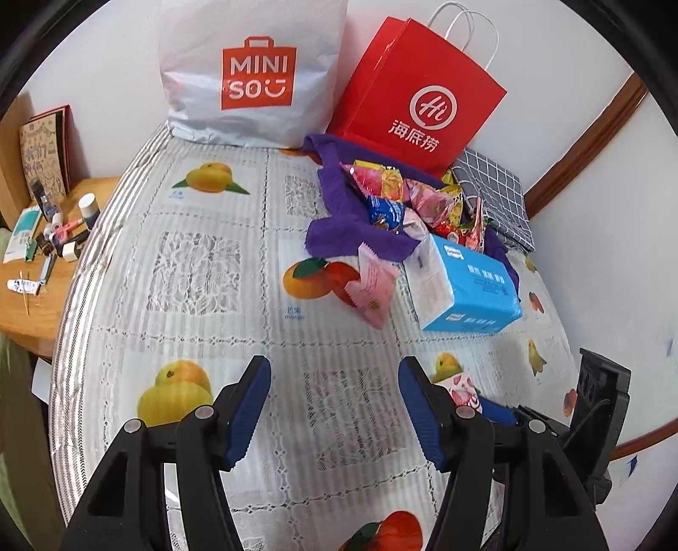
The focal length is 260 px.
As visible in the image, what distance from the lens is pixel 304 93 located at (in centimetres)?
25.2

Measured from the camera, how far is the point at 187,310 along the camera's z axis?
0.569 ft

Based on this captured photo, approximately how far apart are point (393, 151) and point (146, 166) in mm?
374

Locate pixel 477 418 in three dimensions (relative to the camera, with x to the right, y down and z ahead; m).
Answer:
(0.047, 0.040, 0.068)

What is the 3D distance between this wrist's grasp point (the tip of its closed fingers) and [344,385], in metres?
0.07

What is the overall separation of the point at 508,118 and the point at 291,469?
744 mm

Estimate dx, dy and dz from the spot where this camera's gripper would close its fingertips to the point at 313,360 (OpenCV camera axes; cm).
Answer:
(-1.5, 1.6, 6.6)

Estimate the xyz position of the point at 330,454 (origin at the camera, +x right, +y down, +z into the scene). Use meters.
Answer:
(-0.002, 0.113, 0.159)

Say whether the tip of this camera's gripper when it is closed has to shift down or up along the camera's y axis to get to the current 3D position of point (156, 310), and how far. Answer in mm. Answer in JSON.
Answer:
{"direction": "up", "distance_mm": 23}

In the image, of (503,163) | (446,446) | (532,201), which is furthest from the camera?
(532,201)

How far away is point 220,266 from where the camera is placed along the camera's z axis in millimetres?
203

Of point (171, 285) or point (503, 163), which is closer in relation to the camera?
point (171, 285)

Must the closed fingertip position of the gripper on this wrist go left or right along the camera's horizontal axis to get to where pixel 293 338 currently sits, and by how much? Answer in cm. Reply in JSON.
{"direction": "left", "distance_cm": 3.1}

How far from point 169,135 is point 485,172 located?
663 millimetres

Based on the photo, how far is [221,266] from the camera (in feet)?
0.67

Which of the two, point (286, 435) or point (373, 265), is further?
point (373, 265)

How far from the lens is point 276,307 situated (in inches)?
8.12

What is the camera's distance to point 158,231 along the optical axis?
7.58 inches

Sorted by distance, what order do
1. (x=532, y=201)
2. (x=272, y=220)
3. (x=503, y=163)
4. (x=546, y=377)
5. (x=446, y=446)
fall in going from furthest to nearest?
(x=532, y=201) > (x=503, y=163) > (x=546, y=377) > (x=272, y=220) > (x=446, y=446)

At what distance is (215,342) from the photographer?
0.562 ft

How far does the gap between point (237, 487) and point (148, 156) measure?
0.36 metres

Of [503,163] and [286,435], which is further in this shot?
[503,163]

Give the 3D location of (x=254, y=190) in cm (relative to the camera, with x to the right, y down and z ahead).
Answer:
(-8.8, -11.7, 26.7)

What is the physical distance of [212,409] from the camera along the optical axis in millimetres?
73

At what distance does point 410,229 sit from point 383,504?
1.006ft

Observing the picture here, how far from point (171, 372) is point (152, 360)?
0.057 feet

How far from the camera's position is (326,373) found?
0.639 ft
